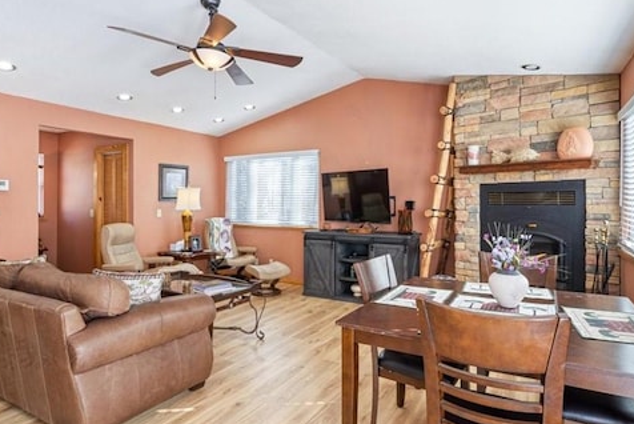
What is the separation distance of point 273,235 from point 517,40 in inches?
172

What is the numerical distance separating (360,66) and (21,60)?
132 inches

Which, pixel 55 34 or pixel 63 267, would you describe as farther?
pixel 63 267

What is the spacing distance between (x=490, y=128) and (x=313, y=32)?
6.96 feet

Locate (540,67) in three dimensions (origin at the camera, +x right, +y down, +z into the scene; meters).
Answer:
(2.06, -1.34, 3.70)

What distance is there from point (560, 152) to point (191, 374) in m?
3.67

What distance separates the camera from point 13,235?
175 inches

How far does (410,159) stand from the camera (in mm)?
5232

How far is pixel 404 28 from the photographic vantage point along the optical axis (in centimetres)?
320

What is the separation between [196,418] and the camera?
250 centimetres

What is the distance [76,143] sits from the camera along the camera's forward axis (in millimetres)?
6438

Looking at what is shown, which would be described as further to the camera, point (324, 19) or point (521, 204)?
point (521, 204)

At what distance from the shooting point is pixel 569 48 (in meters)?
3.11

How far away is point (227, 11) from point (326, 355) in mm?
2998

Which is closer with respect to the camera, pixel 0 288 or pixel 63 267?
pixel 0 288

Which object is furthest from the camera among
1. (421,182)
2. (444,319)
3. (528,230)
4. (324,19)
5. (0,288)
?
(421,182)

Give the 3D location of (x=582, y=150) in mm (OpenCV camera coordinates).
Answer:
(2414, -563, 3645)

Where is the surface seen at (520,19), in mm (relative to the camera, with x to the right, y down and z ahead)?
(1376, -1304, 2703)

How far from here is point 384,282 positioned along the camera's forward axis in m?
2.52

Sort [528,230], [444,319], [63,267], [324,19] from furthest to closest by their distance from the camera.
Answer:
[63,267] > [528,230] > [324,19] > [444,319]

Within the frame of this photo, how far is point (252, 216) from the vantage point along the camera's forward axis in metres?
6.69

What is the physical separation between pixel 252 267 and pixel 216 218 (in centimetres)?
154

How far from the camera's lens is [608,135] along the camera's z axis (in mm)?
3645
